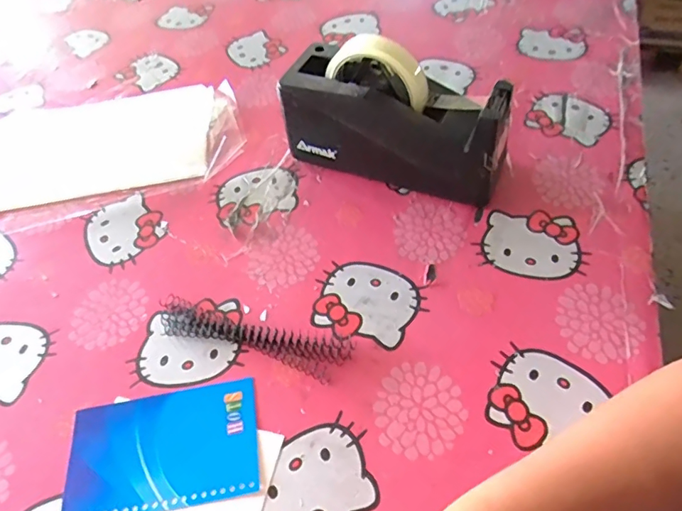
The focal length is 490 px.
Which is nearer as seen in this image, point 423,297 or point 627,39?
point 423,297

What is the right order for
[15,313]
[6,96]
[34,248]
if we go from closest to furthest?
[15,313] < [34,248] < [6,96]

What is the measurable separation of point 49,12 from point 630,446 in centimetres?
94.7

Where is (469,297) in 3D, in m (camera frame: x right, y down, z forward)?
(0.104, 0.034, 0.399)

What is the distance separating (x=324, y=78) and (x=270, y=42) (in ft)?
0.886

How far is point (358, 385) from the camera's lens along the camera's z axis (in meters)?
0.357

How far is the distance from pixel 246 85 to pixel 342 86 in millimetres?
218

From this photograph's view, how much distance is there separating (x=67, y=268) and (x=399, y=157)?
1.035 feet

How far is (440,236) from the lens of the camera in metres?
0.436

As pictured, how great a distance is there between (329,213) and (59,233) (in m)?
0.262

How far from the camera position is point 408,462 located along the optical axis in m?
0.324

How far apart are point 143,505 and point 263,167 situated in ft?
1.046

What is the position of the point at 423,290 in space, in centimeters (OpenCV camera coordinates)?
(6.7, 2.9, 40.3)

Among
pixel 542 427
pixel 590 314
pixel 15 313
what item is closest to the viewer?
pixel 542 427

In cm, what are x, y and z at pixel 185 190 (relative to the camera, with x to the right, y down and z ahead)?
(-15.7, -6.6, 50.0)

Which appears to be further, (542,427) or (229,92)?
(229,92)

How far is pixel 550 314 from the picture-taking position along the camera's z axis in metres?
0.380

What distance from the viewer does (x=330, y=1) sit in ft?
2.350

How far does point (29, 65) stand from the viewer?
681 millimetres

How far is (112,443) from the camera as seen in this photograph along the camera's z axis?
1.133 feet

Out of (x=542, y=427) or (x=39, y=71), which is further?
(x=39, y=71)

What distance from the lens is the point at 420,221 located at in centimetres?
44.9

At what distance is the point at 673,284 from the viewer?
1.367 meters
